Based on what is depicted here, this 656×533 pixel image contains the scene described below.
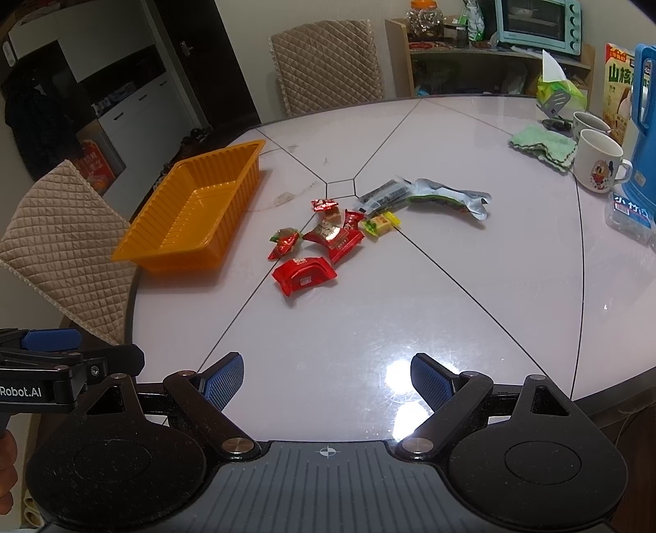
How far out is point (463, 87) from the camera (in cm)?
119.7

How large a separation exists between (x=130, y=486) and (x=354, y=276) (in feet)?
1.084

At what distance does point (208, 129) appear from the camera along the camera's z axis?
2.848 meters

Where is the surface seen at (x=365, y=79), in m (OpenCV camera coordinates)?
(0.154, -0.857, 1.076)

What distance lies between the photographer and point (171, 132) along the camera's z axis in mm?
2399

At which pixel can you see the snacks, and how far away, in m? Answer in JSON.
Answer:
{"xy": [324, 235], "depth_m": 0.364}

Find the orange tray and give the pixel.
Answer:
(164, 246)

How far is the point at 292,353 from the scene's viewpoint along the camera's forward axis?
1.040 feet

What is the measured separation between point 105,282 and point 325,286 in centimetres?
90.1

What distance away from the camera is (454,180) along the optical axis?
0.424 metres

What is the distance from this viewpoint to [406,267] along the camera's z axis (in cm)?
34.9

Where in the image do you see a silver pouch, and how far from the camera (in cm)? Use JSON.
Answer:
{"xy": [447, 199], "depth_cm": 36.7}

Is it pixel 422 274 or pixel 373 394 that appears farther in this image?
pixel 422 274

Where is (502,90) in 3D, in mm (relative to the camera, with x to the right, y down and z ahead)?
(823, -915, 1061)

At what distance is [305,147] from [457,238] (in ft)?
1.241

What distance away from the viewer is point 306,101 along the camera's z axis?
3.830 feet

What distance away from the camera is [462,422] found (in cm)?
6.4

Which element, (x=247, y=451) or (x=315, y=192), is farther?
(x=315, y=192)

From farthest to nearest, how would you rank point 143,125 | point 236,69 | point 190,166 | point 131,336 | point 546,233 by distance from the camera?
point 236,69 → point 143,125 → point 190,166 → point 131,336 → point 546,233

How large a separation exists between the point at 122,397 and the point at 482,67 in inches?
67.78
